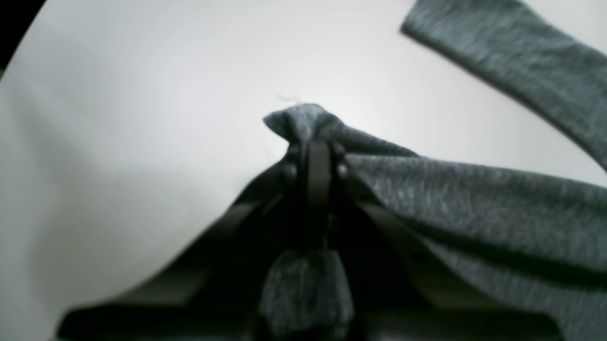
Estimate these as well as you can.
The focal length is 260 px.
**Question:** If I'm looking through this camera, how far away is the spot at (233, 163)?
**Answer:** About 17.7 centimeters.

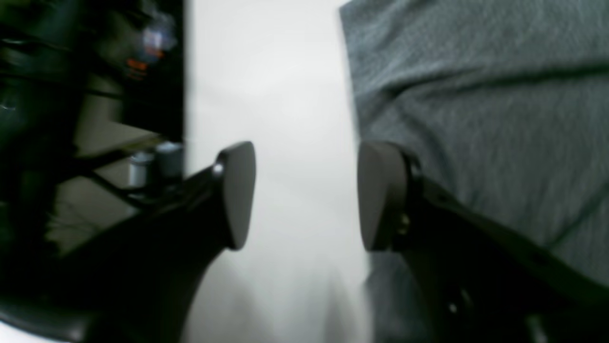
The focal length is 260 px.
**Question:** If I'm looking through this camera, how far away is the t-shirt at pixel (476, 119)?
**Answer:** About 17.6 centimeters.

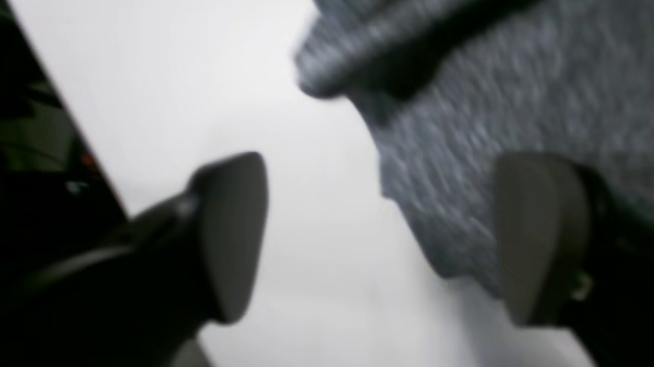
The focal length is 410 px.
**Question:** If I'm looking through this camera, how far away is the t-shirt at pixel (611, 79)?
**Answer:** About 10.9 centimeters.

